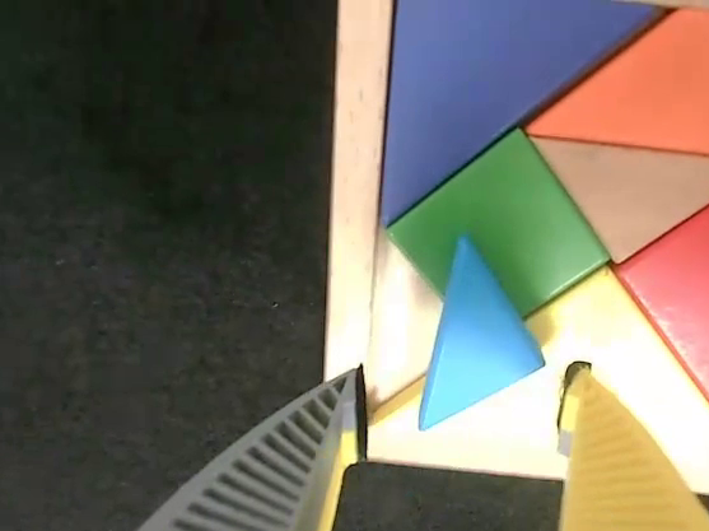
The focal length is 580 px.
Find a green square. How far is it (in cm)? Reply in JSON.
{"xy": [509, 222], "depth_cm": 12.8}
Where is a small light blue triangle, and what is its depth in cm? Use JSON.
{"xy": [474, 338], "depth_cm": 11.7}
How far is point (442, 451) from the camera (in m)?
0.15
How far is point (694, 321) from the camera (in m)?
0.14
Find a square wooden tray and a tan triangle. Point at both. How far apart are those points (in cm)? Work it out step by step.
Square wooden tray: pixel (355, 192), depth ≈ 12.9 cm
Tan triangle: pixel (649, 192), depth ≈ 12.7 cm
Offset in the image plane ≈ 6.4 cm
Depth offset = 12.9 - 12.7 = 0.2 cm
Distance = √(offset in the image plane² + depth offset²) = √(6.4² + 0.2²) = 6.4 cm
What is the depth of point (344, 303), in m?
0.14
